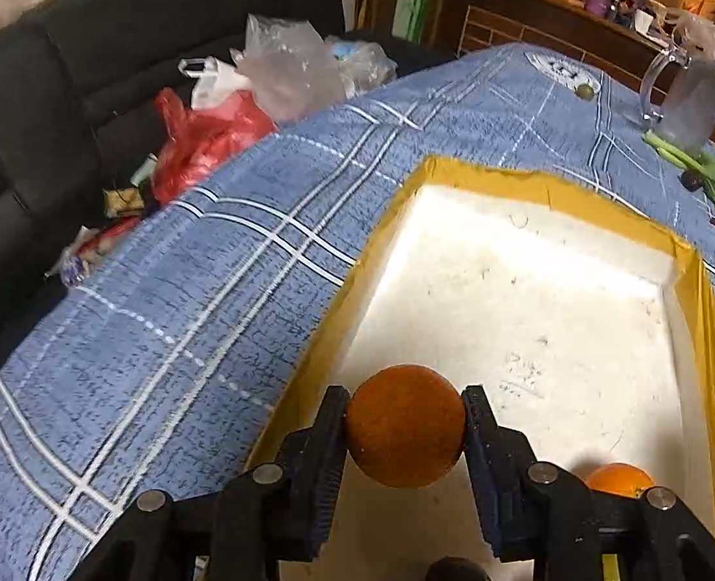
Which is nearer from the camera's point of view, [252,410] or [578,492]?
[578,492]

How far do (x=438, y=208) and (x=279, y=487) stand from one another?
0.19m

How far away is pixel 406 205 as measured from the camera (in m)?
0.20

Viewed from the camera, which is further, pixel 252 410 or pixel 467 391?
pixel 252 410

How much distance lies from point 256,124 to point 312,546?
605mm

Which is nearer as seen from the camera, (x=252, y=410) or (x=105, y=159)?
(x=252, y=410)

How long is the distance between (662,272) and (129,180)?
2.630 ft

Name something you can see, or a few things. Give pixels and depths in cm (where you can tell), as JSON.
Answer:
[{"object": "glass jug", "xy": [690, 100]}, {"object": "blue plaid cloth", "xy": [181, 311], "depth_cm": 16.0}, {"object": "black sofa", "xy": [19, 103]}]

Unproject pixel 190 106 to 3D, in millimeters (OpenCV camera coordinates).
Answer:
(-367, -389, 737)

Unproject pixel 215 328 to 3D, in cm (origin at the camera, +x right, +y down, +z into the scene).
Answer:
(-5.9, 1.5, 15.9)

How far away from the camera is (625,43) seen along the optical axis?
733 millimetres

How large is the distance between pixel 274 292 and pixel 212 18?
2.963 ft

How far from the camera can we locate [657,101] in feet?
2.51

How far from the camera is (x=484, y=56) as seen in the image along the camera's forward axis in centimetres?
44.4

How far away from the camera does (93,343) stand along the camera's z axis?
0.474 ft

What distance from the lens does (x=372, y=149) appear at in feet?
0.82

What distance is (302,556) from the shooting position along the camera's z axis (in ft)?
0.21

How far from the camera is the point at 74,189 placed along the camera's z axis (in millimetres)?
583
